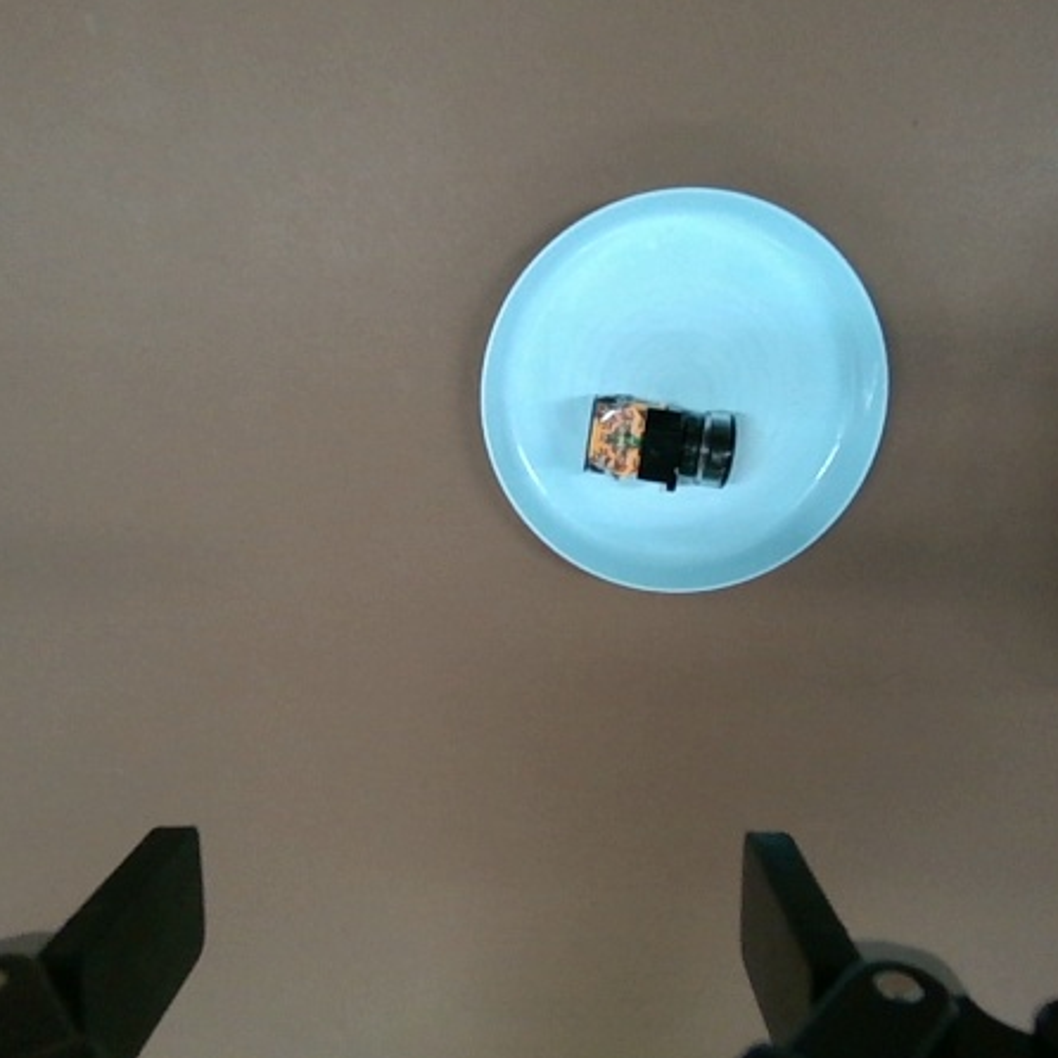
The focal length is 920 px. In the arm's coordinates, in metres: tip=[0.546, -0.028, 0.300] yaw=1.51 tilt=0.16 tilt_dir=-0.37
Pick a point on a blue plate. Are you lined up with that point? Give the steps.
Blue plate: at (682, 297)
Where the gripper would land: (537, 520)
Error right in the picture ≈ 0.068 m
Error up in the picture ≈ 0.102 m
Picture right, in the arm's axes = (cos(yaw), sin(yaw)) = (cos(1.51), sin(1.51)) = (0.061, 0.998)
Picture up, in the arm's axes = (-sin(yaw), cos(yaw)) = (-0.998, 0.061)
Move = error right · picture right + error up · picture up = 0.068 · (0.061, 0.998) + 0.102 · (-0.998, 0.061) = (-0.098, 0.074) m
Goal = tip + move = (0.546, -0.028) + (-0.098, 0.074) = (0.448, 0.046) m
Distance to move = √((-0.098)² + 0.074²) = 0.123 m
Lined up (within 0.02 m)? 0.123 ≥ 0.02, so no
